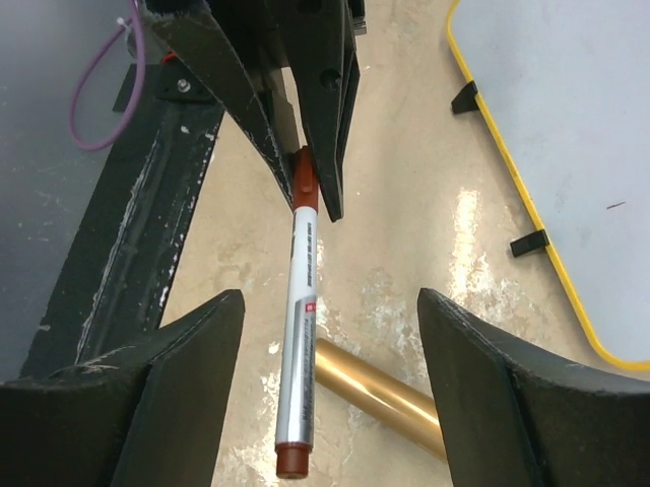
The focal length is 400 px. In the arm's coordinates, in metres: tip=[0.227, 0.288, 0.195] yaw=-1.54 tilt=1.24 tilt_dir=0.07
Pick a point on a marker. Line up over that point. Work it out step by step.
Marker: pixel (295, 431)
Spot straight below the gripper: (362, 353)
Error right in the image ≈ -0.005 m
Error up in the image ≈ -0.044 m
Image right, in the arm's axes = (cos(yaw), sin(yaw)) = (cos(-1.54), sin(-1.54)) = (0.031, -1.000)
Image up, in the arm's axes = (-sin(yaw), cos(yaw)) = (1.000, 0.031)
Move = error right · image right + error up · image up = -0.005 · (0.031, -1.000) + (-0.044) · (1.000, 0.031) = (-0.044, 0.004) m
Target = tip + move = (0.227, 0.288) + (-0.044, 0.004) = (0.183, 0.292) m
Distance to move = √((-0.044)² + 0.004²) = 0.044 m
Lined up before the move (within 0.02 m)? 0.044 ≥ 0.02, so no
